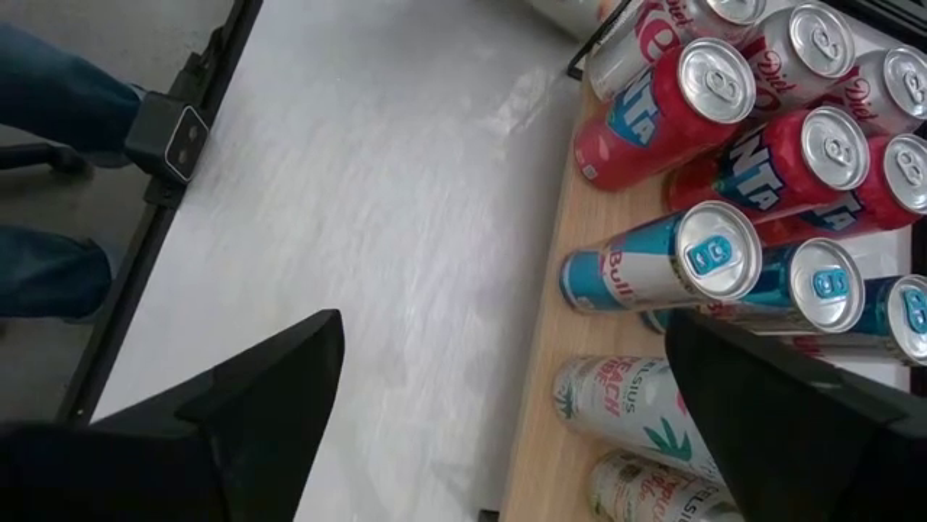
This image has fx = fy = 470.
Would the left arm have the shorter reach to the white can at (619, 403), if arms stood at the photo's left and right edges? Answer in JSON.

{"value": "no"}

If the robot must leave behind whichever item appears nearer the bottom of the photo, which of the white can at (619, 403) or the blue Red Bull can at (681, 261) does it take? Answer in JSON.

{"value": "the blue Red Bull can"}

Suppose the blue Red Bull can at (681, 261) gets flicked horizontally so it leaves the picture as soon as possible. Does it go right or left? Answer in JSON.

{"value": "right"}

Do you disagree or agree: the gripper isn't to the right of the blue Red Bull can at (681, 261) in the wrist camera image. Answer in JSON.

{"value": "agree"}

